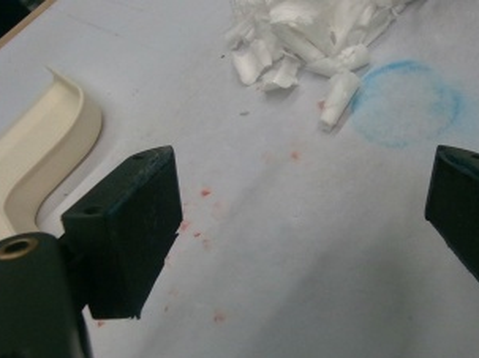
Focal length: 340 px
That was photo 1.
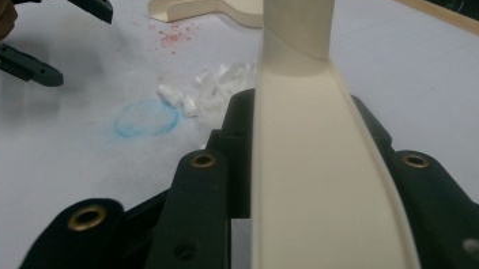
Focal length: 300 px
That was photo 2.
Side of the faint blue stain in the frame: left.
